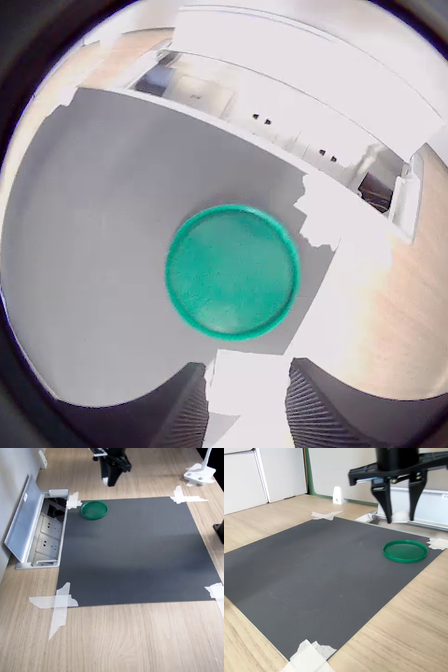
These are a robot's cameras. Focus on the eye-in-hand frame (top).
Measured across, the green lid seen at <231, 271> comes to 86 millimetres.
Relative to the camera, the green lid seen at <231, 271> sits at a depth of 166 millimetres.
